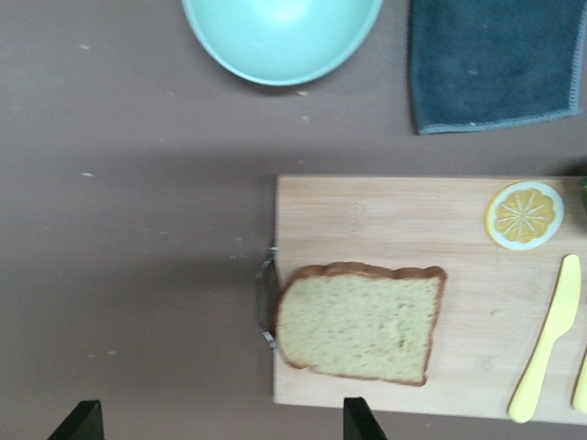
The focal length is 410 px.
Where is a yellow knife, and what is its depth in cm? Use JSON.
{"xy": [562, 311], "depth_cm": 36.4}
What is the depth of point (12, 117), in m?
0.369
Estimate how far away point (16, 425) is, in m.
0.503
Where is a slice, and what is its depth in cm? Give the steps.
Position in the image: (352, 319)
Edges: (279, 308), (434, 327)
Apparent size = √((434 − 279)² + (327 − 308)²) = 156 px
Physical size ≈ 14.0 cm
Depth = focal length × physical size / apparent size = 410 × 14.0 / 156 = 36.8 cm
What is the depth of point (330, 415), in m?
0.442
